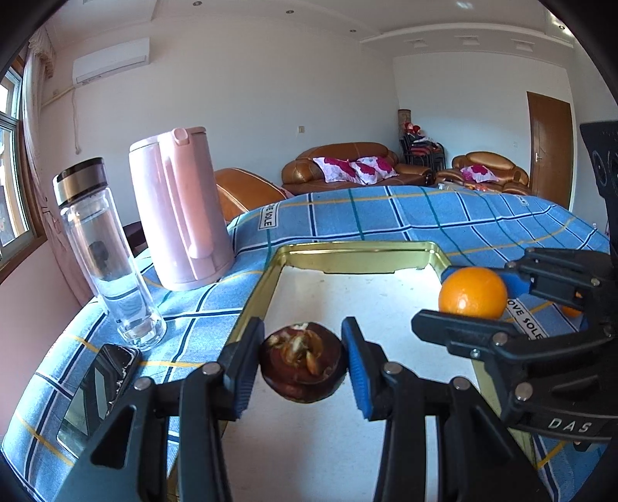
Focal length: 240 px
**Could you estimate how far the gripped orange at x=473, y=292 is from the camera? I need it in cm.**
Roughly 8.9 cm.

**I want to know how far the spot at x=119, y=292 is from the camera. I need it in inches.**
Roughly 7.5 in.

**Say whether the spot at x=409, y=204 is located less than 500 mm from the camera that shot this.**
Yes.

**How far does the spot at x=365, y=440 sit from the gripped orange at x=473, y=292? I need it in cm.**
Roughly 11.5 cm.

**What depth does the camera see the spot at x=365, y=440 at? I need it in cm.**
Roughly 12.0 cm.

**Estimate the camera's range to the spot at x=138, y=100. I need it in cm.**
Roughly 139.9 cm.

